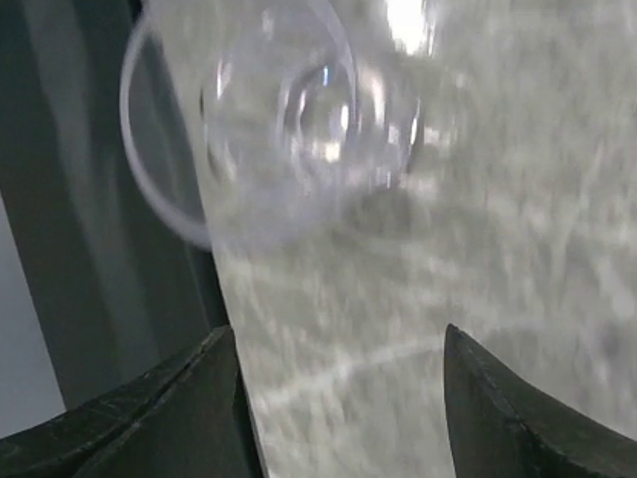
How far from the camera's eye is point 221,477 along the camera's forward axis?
319 mm

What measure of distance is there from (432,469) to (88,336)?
0.666ft

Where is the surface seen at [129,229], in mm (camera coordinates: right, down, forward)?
(-98, -5, 320)

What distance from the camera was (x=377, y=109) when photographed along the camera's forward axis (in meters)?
0.26

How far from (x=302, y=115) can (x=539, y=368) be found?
0.15 metres

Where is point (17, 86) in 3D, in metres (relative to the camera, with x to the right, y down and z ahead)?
(-0.162, -0.082, 0.339)

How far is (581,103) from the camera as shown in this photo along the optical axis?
220mm

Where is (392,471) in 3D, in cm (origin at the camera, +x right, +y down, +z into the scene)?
(3.5, 10.9, 27.6)

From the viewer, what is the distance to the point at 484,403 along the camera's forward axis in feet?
0.31

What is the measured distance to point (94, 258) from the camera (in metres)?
0.33

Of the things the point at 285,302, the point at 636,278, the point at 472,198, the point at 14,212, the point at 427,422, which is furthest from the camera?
the point at 14,212

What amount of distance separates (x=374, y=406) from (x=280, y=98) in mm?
147

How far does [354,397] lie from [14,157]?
0.758 feet

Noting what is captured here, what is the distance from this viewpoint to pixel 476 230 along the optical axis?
0.800 ft

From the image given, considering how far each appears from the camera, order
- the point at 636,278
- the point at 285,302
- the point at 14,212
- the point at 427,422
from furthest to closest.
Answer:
1. the point at 14,212
2. the point at 285,302
3. the point at 427,422
4. the point at 636,278

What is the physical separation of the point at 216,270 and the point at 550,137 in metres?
0.17

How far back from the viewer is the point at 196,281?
309mm

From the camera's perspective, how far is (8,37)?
1.103 ft

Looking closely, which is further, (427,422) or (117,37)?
(117,37)

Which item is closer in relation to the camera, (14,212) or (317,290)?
(317,290)

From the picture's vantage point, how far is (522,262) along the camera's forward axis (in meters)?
0.24

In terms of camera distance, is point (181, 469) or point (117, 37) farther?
point (117, 37)

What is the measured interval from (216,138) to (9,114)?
0.437 feet
